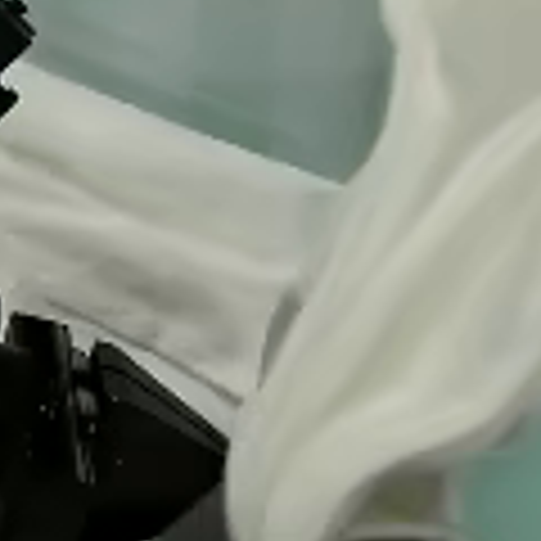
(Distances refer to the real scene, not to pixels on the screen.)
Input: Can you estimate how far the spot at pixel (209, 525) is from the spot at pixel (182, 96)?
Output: 309 millimeters
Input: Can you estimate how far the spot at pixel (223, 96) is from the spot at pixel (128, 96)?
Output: 48 millimeters
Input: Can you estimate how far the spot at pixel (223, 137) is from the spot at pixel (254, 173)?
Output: 22 millimeters
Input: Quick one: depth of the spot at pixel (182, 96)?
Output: 442 millimeters
